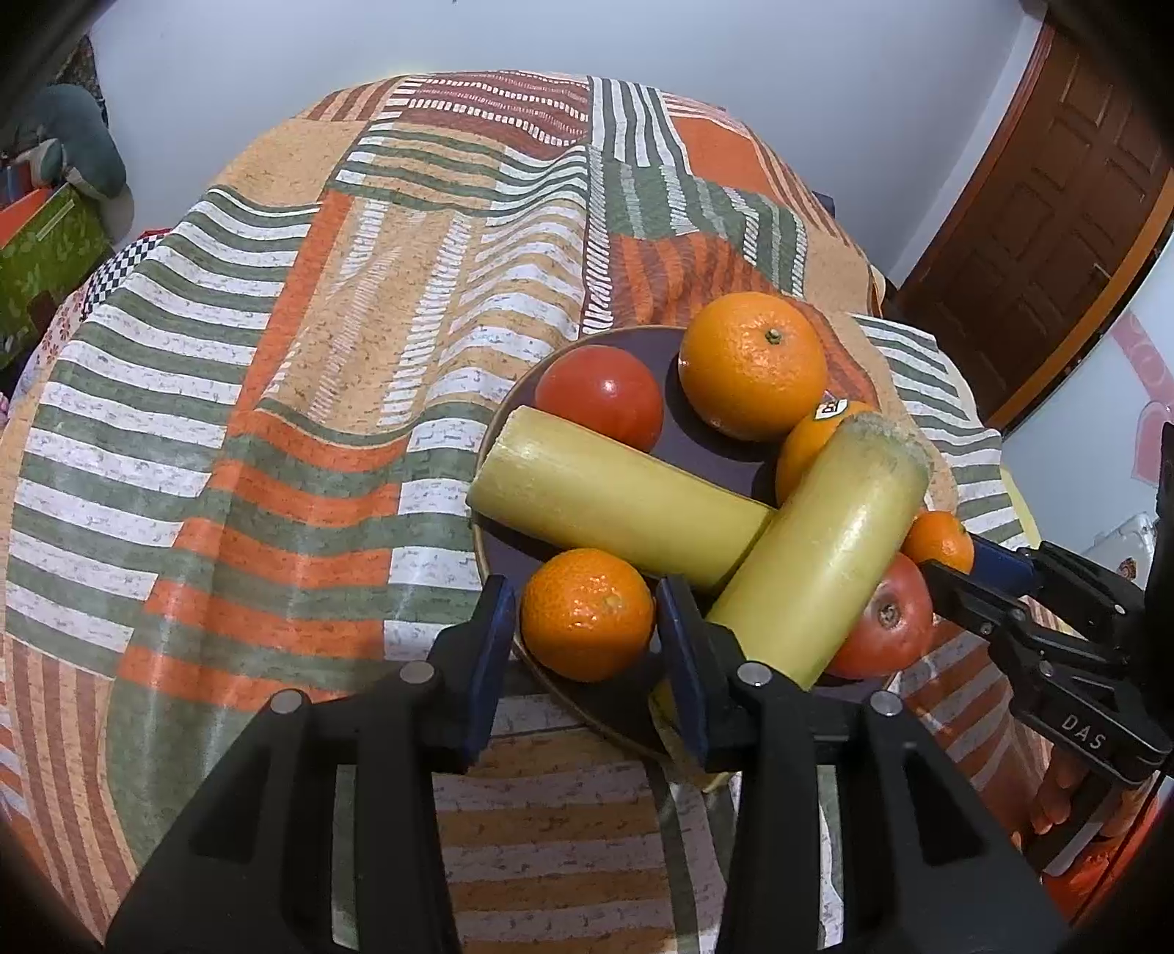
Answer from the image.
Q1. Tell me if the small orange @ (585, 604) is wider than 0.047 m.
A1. no

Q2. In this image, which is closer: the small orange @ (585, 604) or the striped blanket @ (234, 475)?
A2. the small orange

